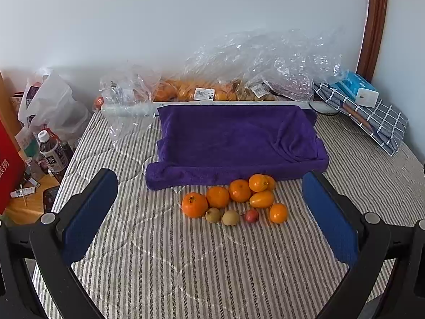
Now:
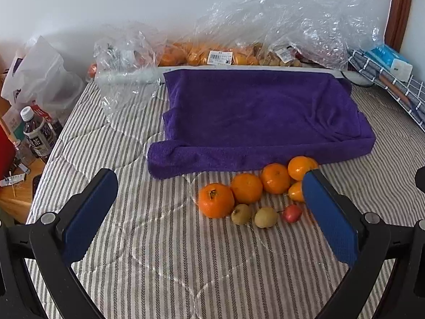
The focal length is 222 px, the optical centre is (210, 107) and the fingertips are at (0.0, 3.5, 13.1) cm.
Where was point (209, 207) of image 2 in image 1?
[188, 209]
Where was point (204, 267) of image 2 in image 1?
[185, 252]
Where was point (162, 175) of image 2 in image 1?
[156, 187]
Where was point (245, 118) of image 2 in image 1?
[222, 144]
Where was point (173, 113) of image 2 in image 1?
[165, 140]
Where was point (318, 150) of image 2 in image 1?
[277, 169]
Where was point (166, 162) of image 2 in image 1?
[159, 177]
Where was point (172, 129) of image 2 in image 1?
[164, 153]
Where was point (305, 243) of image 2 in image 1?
[261, 238]
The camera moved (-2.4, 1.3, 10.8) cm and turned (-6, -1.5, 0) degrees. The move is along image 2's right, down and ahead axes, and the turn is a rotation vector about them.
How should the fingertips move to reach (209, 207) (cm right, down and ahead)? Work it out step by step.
Match in image 1: (188, 209)
Lens distortion: too large to triangulate
Depth ~ 23.0 cm
Right of the camera ~ -0.2 cm
Down from the camera ~ 11.1 cm
From the fingertips = (right, down, depth) - fingertips = (-0.2, 11.1, 23.0) - (0.0, 3.5, 13.1) = (-0.2, 7.6, 9.9) cm
Is that point where the fingertips would close? no
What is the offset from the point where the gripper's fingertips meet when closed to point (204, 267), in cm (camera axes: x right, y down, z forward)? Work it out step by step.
Match in image 1: (185, 252)
Lens distortion: large, but it has little effect on this depth
Corrected for the turn = (185, 252) rotated by (6, 1.5, 0) degrees = (192, 221)
Shift in y = 221 - 267 = -46 px
Pixels from centre = 221 - 107 = 114 px
Depth = (focal length * move down - pixels from centre * move ahead) / shift = (222 * 1.3 - 114 * 10.8) / (-46) = (288.6 - 1231.2) / (-46) = -942.6 / (-46) = 20.5 cm
Right of the camera ~ -0.7 cm
Down from the camera ~ 18.2 cm
From the fingertips = (right, down, depth) - fingertips = (-0.7, 18.2, 20.5) - (0.0, 3.5, 13.1) = (-0.7, 14.7, 7.4) cm
Is that point where the fingertips would close? no
